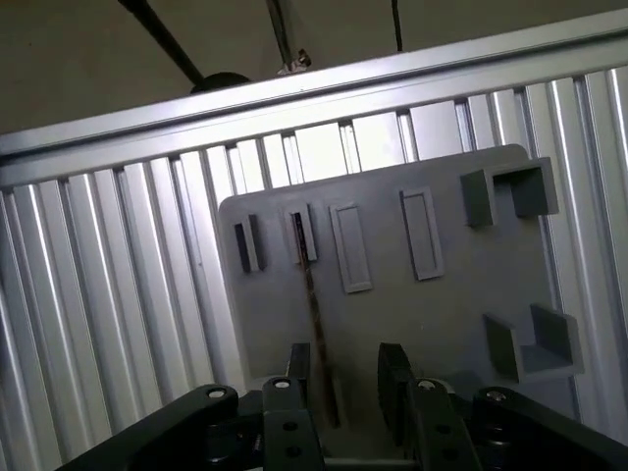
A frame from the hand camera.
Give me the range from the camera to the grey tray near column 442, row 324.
25.7 centimetres.
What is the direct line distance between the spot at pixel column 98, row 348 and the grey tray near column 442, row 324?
23.8 centimetres.
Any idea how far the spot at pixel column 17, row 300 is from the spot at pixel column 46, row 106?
100.4 centimetres.
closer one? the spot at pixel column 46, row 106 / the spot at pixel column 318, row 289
The spot at pixel column 318, row 289.
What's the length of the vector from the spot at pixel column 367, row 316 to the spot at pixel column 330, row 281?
3.4 centimetres.
